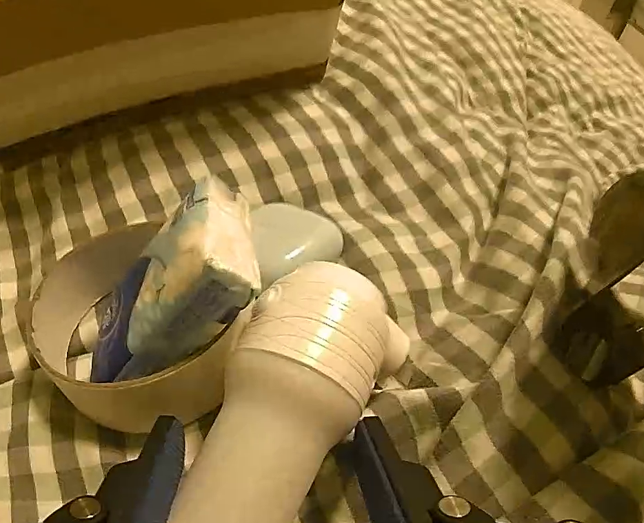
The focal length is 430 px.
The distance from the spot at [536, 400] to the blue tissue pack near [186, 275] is one hundred eight millimetres.
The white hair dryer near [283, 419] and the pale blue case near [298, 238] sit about eighty-nine millimetres from each other.
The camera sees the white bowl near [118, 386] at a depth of one hundred four millimetres.
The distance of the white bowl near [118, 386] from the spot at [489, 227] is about one hundred seventy-six millimetres.
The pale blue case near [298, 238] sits one hundred seventy-three millimetres from the camera.
